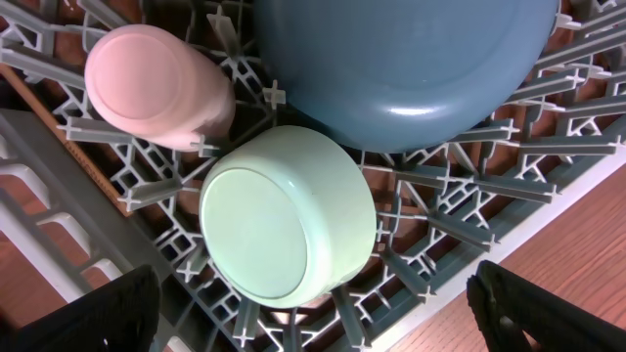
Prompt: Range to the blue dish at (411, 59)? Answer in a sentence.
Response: Relative to the camera, the blue dish at (411, 59) sits at a depth of 185 mm.

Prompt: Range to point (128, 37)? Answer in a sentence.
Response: Relative to the camera, point (128, 37) sits at a depth of 159 mm.

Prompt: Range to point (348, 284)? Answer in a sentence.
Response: Relative to the camera, point (348, 284) sits at a depth of 290 mm.

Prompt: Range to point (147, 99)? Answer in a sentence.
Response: Relative to the camera, point (147, 99) sits at a depth of 163 mm.

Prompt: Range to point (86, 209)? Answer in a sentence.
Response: Relative to the camera, point (86, 209) sits at a depth of 221 mm.

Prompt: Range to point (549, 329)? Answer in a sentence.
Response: Relative to the camera, point (549, 329) sits at a depth of 66 mm.

